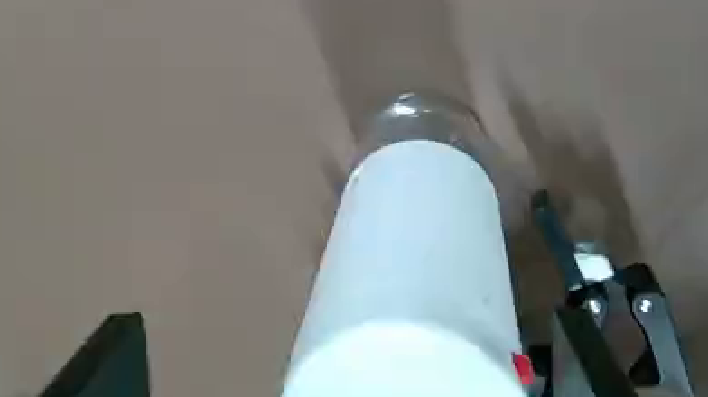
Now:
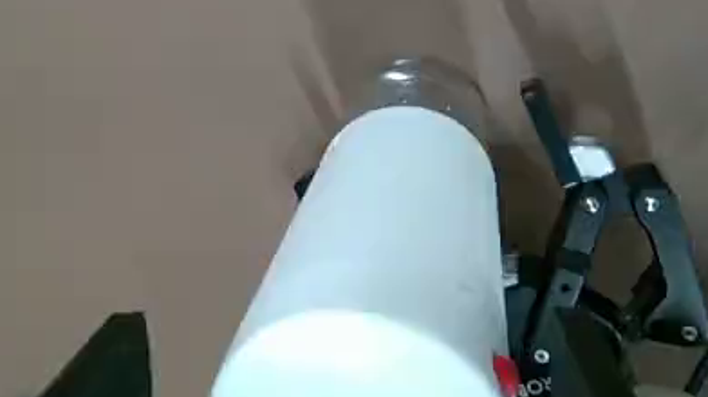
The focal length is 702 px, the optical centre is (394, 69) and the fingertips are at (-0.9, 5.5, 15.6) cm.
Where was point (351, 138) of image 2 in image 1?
[371, 168]
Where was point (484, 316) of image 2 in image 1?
[501, 322]
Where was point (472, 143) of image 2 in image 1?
[479, 172]
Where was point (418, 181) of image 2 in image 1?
[437, 208]
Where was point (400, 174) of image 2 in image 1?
[421, 202]
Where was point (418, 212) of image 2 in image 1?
[440, 235]
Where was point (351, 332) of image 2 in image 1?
[398, 338]
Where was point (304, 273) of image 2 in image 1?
[352, 291]
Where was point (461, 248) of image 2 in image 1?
[478, 266]
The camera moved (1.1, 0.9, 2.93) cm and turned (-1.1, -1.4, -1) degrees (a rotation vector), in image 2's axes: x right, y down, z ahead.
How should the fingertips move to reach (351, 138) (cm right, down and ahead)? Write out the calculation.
Match in image 1: (371, 168)
Lens distortion: small
Without the rotation = (371, 168) rotated by (1.1, 1.4, 1) degrees = (387, 154)
Disparity in x = 387 − 351 = 36 px
Pixels from centre = 387 − 394 = -7 px
Depth = (focal length × move right − pixels from centre × move ahead) ÷ disparity = (702 × 1.1 − (-7) × 2.93) ÷ 36 = (772.2 − (-20.51)) ÷ 36 = 792.71 ÷ 36 = 22.0 cm
Right of the camera = (x − centre x) × depth ÷ focal length = (351 − 394) × 22.0 ÷ 702 = -1.3 cm
Down from the camera = (y − centre y) × depth ÷ focal length = (138 − 69) × 22.0 ÷ 702 = 2.2 cm
Offset = (right, down, depth) − fingertips = (-1.3, 2.2, 22.0) − (-0.9, 5.5, 15.6) = (-0.4, -3.3, 6.4) cm
Between the fingers? no
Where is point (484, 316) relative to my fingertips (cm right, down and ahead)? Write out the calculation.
Match in image 1: (501, 322)
Lens distortion: small
Without the rotation = (501, 322) rotated by (1.1, 1.4, 1) degrees = (514, 310)
Disparity in x = 514 − 484 = 30 px
Pixels from centre = 514 − 394 = 120 px
Depth = (focal length × move right − pixels from centre × move ahead) ÷ disparity = (702 × 1.1 − 120 × 2.93) ÷ 30 = (772.2 − 351.6) ÷ 30 = 420.6 ÷ 30 = 14.0 cm
Right of the camera = (x − centre x) × depth ÷ focal length = (484 − 394) × 14.0 ÷ 702 = 1.8 cm
Down from the camera = (y − centre y) × depth ÷ focal length = (316 − 69) × 14.0 ÷ 702 = 4.9 cm
Offset = (right, down, depth) − fingertips = (1.8, 4.9, 14.0) − (-0.9, 5.5, 15.6) = (2.7, -0.6, -1.6) cm
Between the fingers? maybe
